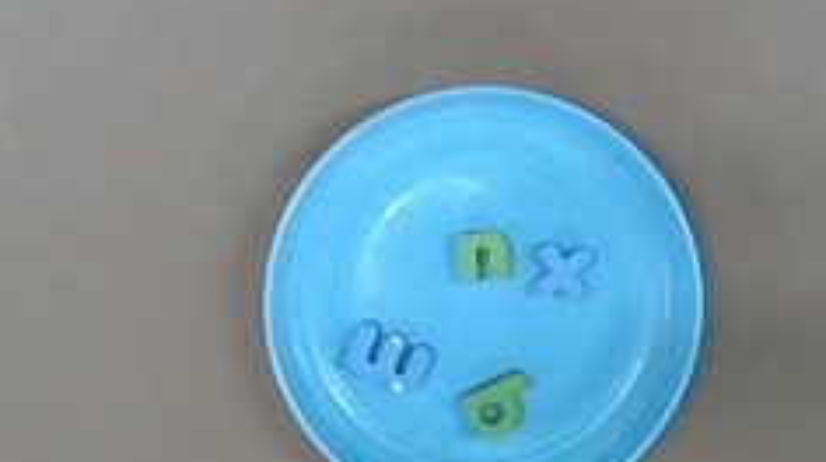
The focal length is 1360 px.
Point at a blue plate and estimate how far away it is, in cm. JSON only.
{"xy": [481, 306], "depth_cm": 63.8}
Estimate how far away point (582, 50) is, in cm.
64.3
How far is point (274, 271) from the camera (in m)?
0.618
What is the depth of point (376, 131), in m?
0.622
